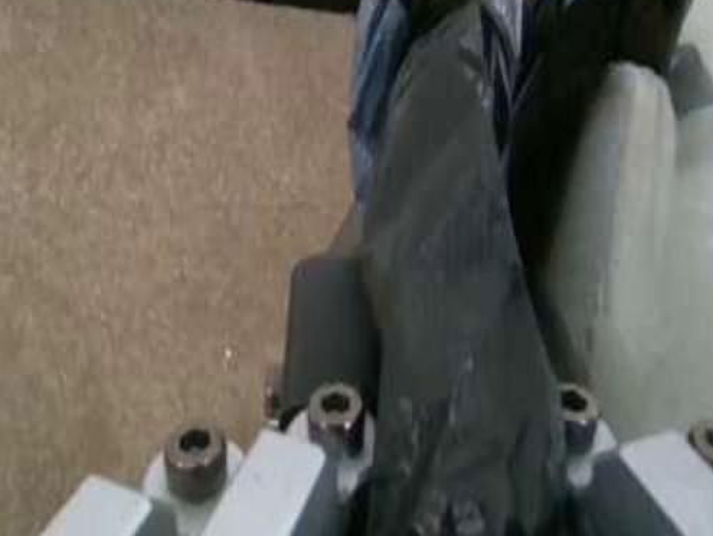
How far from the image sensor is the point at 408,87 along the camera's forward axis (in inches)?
4.52

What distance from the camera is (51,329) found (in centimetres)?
47.8

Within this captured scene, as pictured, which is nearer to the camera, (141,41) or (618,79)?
(618,79)

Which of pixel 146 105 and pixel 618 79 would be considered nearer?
pixel 618 79

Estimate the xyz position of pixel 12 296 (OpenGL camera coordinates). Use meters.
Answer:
(-0.236, -0.014, -0.474)

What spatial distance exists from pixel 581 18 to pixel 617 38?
0.033 ft

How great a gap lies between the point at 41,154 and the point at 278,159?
0.652 feet

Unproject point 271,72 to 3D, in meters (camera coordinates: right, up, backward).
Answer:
(-0.082, 0.140, -0.664)

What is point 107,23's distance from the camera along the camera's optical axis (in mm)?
599

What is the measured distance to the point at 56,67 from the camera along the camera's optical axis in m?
0.558

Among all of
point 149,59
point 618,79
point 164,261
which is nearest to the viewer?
point 618,79

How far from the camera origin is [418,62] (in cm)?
11.6

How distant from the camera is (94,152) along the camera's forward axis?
0.546 metres

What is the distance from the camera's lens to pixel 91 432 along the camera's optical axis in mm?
464

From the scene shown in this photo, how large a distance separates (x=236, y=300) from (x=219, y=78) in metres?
0.171

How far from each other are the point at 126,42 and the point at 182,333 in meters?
0.212

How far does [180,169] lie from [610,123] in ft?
1.582

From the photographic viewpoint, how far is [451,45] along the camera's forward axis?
112mm

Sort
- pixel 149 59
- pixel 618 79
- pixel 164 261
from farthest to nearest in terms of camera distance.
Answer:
1. pixel 149 59
2. pixel 164 261
3. pixel 618 79

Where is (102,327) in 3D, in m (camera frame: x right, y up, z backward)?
(-0.181, -0.032, -0.495)

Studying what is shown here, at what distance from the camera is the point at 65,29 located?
1.894 feet

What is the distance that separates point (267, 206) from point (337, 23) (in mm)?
210
